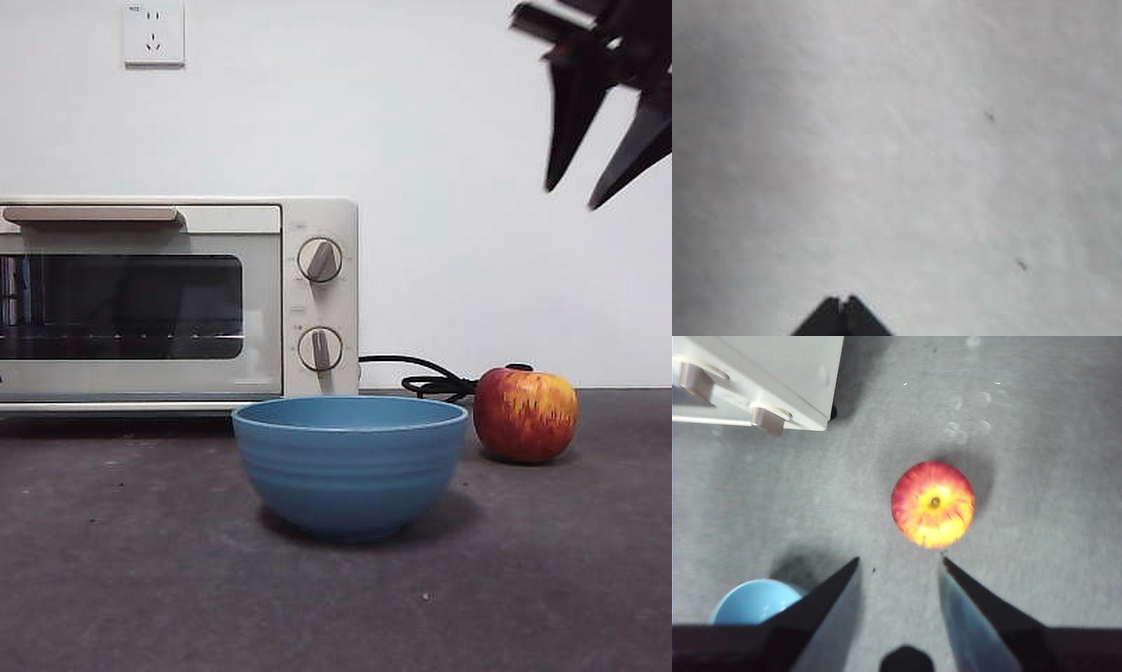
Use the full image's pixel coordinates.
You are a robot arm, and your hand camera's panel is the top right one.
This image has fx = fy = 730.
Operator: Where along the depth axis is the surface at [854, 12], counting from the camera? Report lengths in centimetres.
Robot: ~34.5 cm
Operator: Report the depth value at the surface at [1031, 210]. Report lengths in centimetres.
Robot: ~35.2 cm
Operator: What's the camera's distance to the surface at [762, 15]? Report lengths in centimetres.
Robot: ~32.9 cm
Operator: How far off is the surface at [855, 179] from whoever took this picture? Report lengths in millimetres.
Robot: ~325 mm
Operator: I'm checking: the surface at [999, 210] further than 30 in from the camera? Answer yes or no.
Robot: no
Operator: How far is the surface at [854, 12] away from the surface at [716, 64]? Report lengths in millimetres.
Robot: ~72 mm
